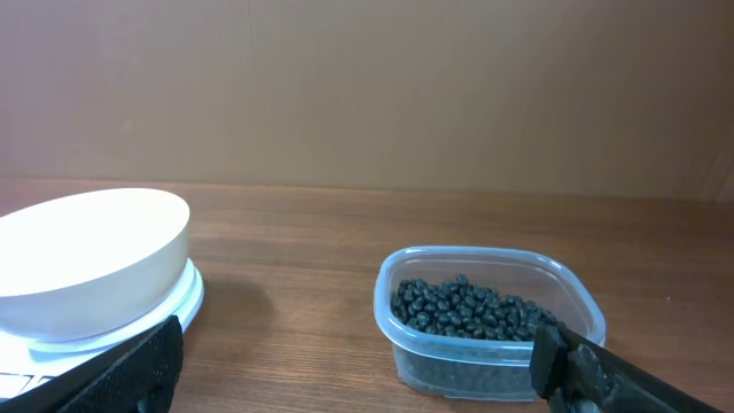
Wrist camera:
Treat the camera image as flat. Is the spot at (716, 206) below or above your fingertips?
above
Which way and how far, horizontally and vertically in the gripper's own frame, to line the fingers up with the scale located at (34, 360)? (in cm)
left: 25.2 cm, down: 15.3 cm
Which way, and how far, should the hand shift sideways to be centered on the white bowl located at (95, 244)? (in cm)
left: 26.7 cm
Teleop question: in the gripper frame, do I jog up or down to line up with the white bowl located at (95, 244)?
down
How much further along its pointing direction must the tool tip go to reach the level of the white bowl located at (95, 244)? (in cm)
24.3 cm
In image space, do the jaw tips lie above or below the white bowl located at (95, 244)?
below
